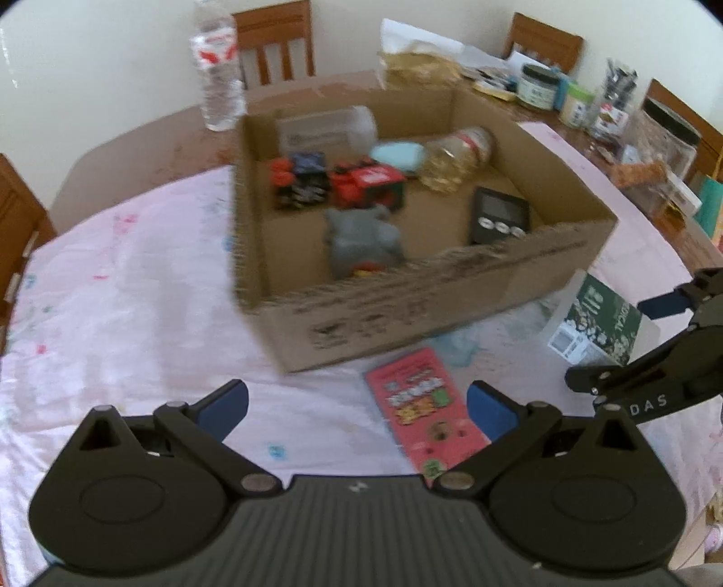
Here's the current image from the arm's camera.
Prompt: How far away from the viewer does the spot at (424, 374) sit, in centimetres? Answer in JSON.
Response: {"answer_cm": 19.5}

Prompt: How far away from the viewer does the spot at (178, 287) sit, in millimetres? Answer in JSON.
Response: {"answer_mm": 243}

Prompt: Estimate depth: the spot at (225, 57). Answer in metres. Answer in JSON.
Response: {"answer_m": 0.323}

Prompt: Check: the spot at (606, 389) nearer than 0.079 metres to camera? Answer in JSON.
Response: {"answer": false}

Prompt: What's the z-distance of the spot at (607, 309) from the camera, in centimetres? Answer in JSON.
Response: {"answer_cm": 18.0}

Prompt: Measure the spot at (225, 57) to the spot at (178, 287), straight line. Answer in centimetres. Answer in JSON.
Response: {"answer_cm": 31.8}

